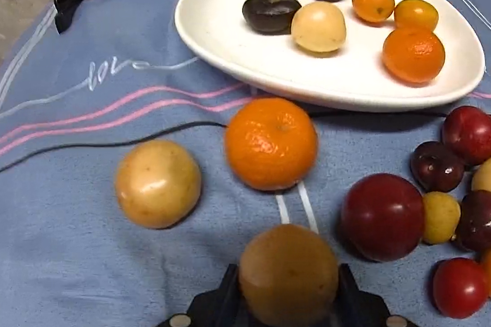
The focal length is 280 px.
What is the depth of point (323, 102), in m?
0.136
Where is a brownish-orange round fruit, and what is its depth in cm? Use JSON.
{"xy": [288, 275], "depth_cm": 10.1}
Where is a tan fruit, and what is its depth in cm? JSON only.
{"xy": [157, 183], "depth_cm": 11.7}
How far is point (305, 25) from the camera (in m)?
0.152
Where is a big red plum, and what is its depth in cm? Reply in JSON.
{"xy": [382, 217], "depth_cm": 10.8}
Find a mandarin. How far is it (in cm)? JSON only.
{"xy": [271, 142], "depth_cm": 11.8}
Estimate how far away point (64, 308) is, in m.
0.110
